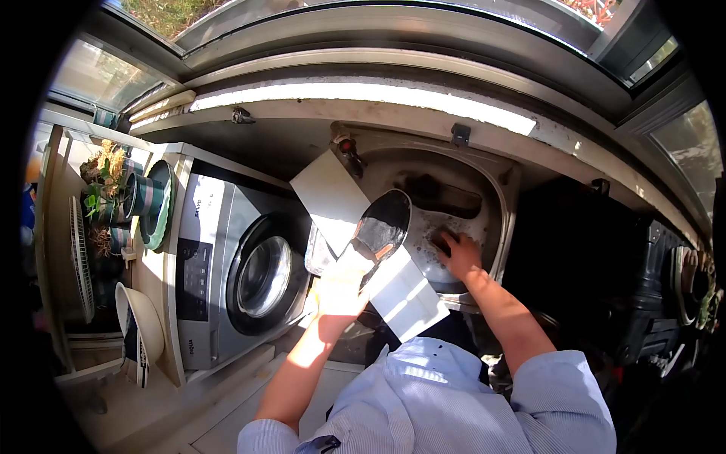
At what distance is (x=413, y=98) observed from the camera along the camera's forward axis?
0.229 metres

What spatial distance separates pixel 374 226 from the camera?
48.6 cm

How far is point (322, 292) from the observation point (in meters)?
0.417

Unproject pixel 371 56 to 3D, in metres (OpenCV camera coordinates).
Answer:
(-0.006, -0.213, 0.224)

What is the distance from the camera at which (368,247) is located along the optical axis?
18.59 inches

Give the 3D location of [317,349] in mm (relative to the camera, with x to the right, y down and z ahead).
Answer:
(-97, 194, 341)

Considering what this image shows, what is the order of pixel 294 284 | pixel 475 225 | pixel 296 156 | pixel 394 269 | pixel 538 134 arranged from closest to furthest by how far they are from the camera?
pixel 538 134, pixel 394 269, pixel 475 225, pixel 296 156, pixel 294 284

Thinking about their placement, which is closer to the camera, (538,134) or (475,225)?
(538,134)

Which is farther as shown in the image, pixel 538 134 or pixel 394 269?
pixel 394 269

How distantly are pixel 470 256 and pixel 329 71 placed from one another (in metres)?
0.482

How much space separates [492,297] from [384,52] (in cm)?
45.3

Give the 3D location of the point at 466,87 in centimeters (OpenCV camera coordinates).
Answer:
(10.3, -16.7, 21.7)

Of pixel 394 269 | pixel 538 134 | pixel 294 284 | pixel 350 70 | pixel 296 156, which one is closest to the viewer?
pixel 538 134

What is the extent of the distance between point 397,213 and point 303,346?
1.059 ft

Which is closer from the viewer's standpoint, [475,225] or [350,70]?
[350,70]

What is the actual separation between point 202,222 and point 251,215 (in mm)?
171

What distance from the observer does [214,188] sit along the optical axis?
0.470 m

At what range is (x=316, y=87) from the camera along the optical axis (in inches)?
9.79

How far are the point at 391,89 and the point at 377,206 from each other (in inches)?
11.14

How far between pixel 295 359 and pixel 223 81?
496 millimetres

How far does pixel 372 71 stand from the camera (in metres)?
0.234

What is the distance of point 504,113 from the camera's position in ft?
0.691

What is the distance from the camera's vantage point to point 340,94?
0.243 m
